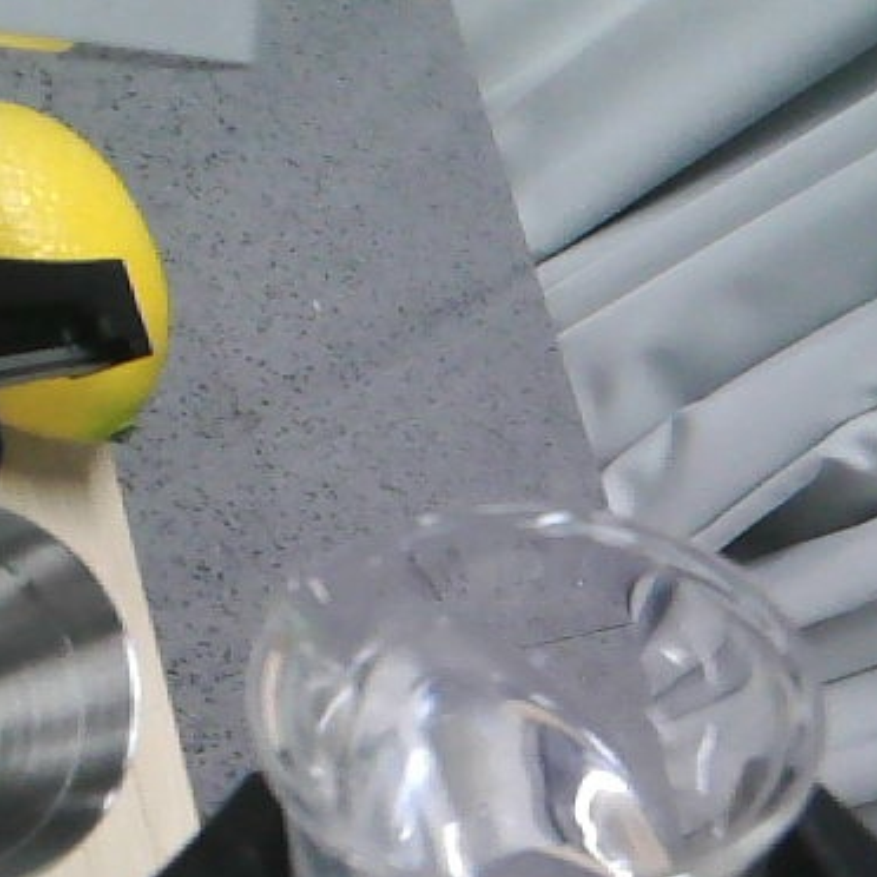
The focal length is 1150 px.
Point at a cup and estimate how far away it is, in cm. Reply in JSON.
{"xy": [538, 722], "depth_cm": 12.5}
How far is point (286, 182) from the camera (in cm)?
47.8
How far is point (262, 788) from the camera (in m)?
0.107
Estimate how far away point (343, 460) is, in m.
0.447
